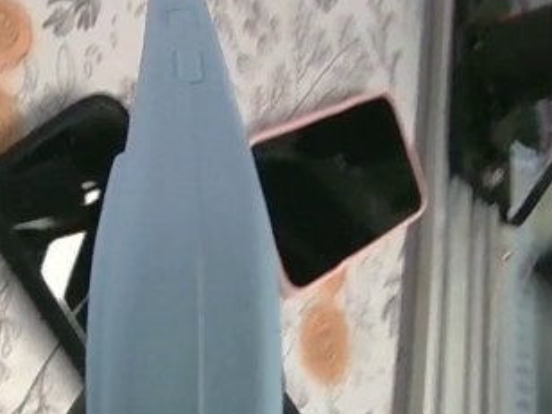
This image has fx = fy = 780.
The camera is separated from the point at (217, 276) by 5.7 cm.
The estimated depth of the point at (445, 151) from the camera is 51.6 cm.
From where the picture was taken, the point at (368, 309) is about 41.8 cm away.
A straight line from the point at (396, 275) to the point at (217, 276) would be 39.9 cm long.
